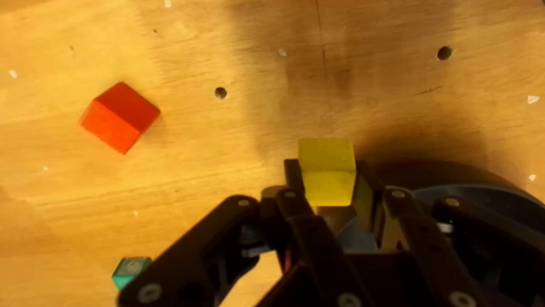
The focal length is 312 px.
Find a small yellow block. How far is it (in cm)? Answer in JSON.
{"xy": [326, 154], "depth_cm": 16.3}
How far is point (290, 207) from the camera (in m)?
0.116
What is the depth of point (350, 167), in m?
0.158
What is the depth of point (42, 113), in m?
0.258
